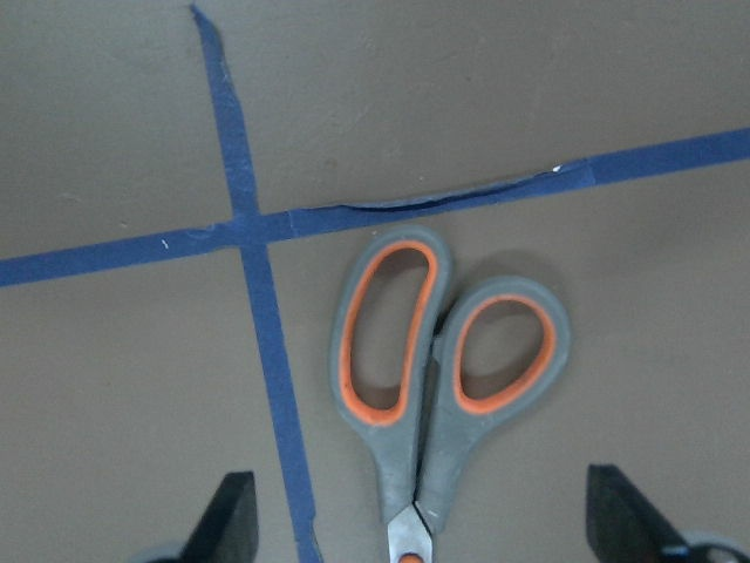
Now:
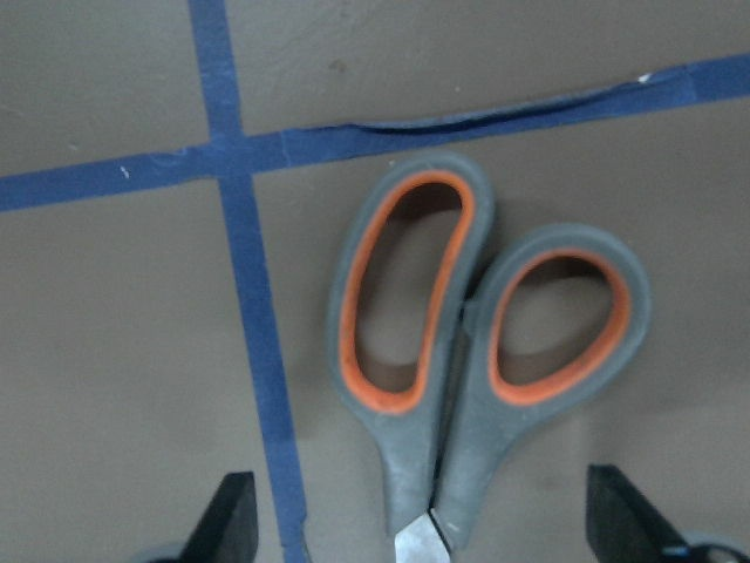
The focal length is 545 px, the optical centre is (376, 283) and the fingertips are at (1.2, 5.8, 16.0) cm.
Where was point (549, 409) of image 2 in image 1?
[501, 417]
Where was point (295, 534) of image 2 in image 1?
[307, 530]
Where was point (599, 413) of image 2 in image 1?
[539, 417]
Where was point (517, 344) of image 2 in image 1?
[475, 367]
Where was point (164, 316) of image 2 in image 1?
[197, 356]
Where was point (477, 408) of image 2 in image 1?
[447, 418]
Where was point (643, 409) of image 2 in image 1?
[573, 413]
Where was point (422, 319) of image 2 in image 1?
[402, 351]
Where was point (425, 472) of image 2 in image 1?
[409, 471]
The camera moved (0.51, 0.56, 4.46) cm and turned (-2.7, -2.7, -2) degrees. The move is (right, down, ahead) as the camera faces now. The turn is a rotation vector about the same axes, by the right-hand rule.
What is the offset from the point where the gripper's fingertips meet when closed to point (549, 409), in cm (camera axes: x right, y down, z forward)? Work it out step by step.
Same point in image 1: (501, 417)
Lens distortion: small
With the camera's turn undone = (501, 417) rotated by (2.7, 2.7, 2) degrees = (523, 396)
Disparity in x = 523 − 549 = -26 px
Pixels from centre = 523 − 376 = 147 px
Depth = (focal length × move right − pixels from centre × move ahead) / disparity = (545 × 0.51 − 147 × 4.46) / (-26) = (277.95 − 655.62) / (-26) = -377.67 / (-26) = 14.5 cm
Right of the camera = (x − centre x) × depth / focal length = (549 − 376) × 14.5 / 545 = 4.6 cm
Down from the camera = (y − centre y) × depth / focal length = (409 − 283) × 14.5 / 545 = 3.4 cm
From the fingertips = (right, down, depth) − fingertips = (4.6, 3.4, 14.5) − (1.2, 5.8, 16.0) = (3.4, -2.4, -1.5) cm
Between the fingers? no
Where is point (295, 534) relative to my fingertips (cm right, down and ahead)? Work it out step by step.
Same point in image 1: (307, 530)
Lens distortion: small
With the camera's turn undone = (307, 530) rotated by (2.7, 2.7, 2) degrees = (326, 496)
Disparity in y = 496 − 534 = -38 px
Pixels from centre = 496 − 283 = 213 px
Depth = (focal length × move down − pixels from centre × move ahead) / disparity = (545 × 0.56 − 213 × 4.46) / (-38) = (305.2 − 949.98) / (-38) = -644.78 / (-38) = 17.0 cm
Right of the camera = (x − centre x) × depth / focal length = (295 − 376) × 17.0 / 545 = -2.5 cm
Down from the camera = (y − centre y) × depth / focal length = (534 − 283) × 17.0 / 545 = 7.8 cm
From the fingertips = (right, down, depth) − fingertips = (-2.5, 7.8, 17.0) − (1.2, 5.8, 16.0) = (-3.7, 2.0, 1.0) cm
Between the fingers? no
